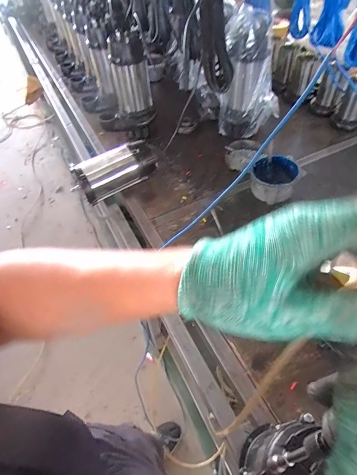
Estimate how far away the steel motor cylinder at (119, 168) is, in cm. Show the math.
Edges: (71, 190), (155, 152)
Physical span ≈ 30.6 cm
Apparent span = √((155 − 71)² + (190 − 152)²) = 92 px
Focal length ≈ 300 px
Depth = focal length × physical span / apparent span = 300 × 30.6 / 92 = 99.8 cm
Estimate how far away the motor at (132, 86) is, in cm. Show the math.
Edges: (131, 31), (140, 127)
Physical span ≈ 35.0 cm
Apparent span = √((140 − 131)² + (127 − 31)²) = 96 px
Depth = focal length × physical span / apparent span = 300 × 35.0 / 96 = 109.4 cm
